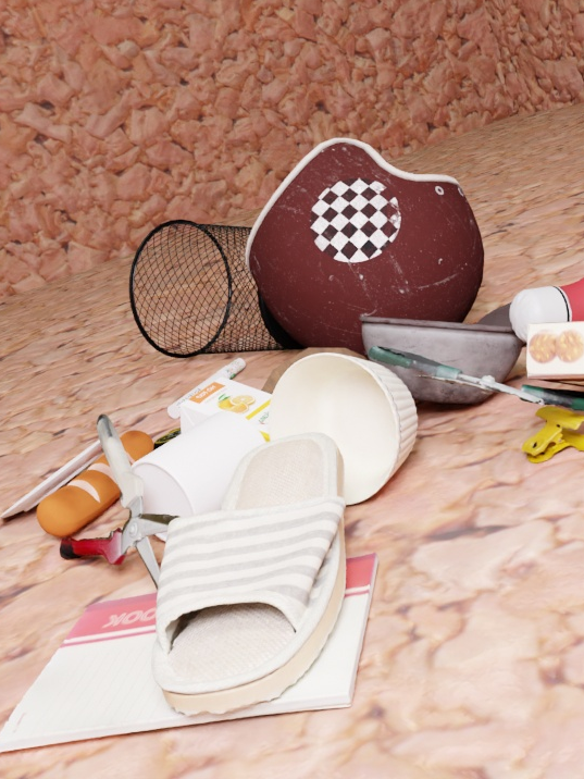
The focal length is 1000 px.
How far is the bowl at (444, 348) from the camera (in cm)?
86.6
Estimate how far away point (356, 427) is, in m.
0.735
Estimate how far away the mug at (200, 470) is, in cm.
80.1
